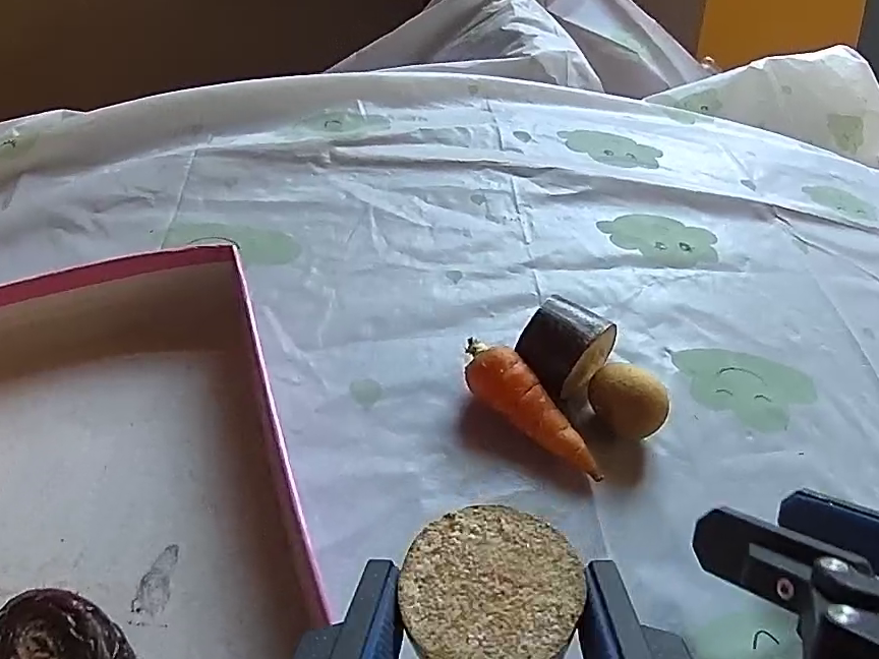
> Moving straight from the camera at a steady speed, which of the round yellow fruit at [628, 399] or the dark-skinned round slice at [493, 587] would be reached sooner?
The dark-skinned round slice
> If the wrist camera were aimed at the dark-skinned round slice at [493, 587], which way should it pan to aim at the round yellow fruit at [628, 399], left or right?
Right
> From which side should air be blown at the round yellow fruit at [628, 399] to move it toward the photo's middle, right or left?
Right
> If a level laser beam moves upward across the image from its bottom, which of the dark-skinned round slice at [493, 587] or the carrot at [531, 406] does it cross first?
The dark-skinned round slice
